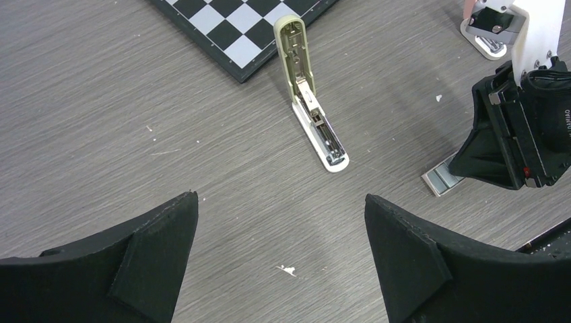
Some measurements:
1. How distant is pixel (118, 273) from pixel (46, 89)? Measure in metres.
My estimate is 0.434 m.
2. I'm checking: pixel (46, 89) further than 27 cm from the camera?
Yep
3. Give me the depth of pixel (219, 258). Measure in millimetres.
It's about 325 mm away.
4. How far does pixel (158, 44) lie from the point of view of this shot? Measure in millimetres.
Roughly 397 mm.
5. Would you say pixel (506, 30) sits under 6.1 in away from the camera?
Nope
